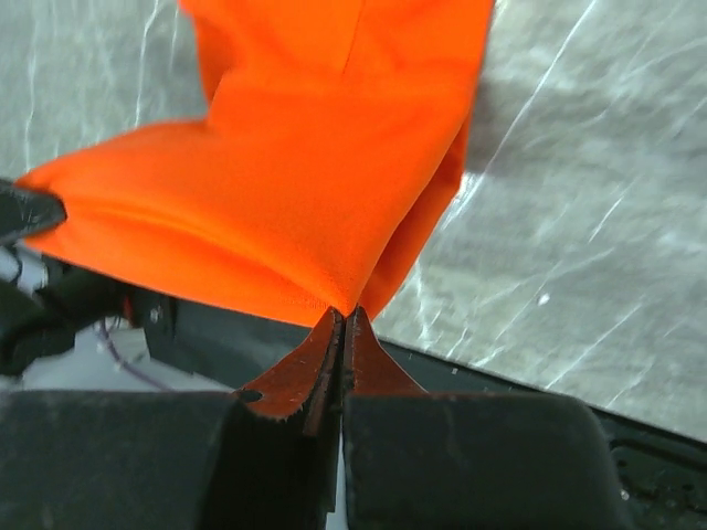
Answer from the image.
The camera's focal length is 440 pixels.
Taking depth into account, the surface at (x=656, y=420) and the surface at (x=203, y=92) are 406 millimetres apart.
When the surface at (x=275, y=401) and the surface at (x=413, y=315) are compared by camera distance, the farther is the surface at (x=413, y=315).
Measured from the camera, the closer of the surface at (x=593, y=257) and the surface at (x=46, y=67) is the surface at (x=593, y=257).
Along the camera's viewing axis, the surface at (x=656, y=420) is 293 millimetres out.
